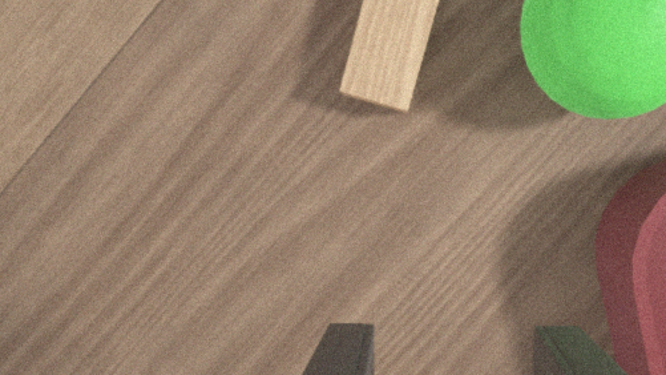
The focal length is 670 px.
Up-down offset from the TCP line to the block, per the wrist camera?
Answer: 3.3 in up
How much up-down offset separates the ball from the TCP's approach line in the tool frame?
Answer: 3.3 in up
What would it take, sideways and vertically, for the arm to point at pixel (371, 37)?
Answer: 1.0 in to the left, 3.4 in up
